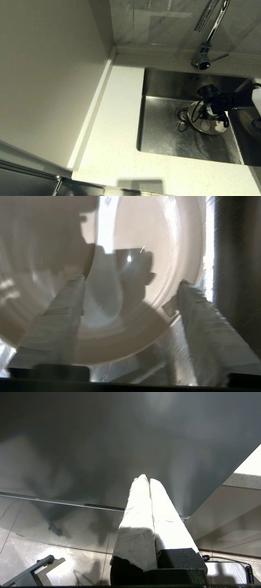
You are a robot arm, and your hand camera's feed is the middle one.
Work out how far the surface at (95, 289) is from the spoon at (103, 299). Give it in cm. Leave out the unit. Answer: 1.3
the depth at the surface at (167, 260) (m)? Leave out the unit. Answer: 0.195
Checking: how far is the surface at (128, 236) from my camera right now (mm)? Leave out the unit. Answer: 172
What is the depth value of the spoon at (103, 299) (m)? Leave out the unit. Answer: 0.177
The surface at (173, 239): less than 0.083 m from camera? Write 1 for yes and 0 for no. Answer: 0
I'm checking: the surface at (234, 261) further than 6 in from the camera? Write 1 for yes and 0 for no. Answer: 1
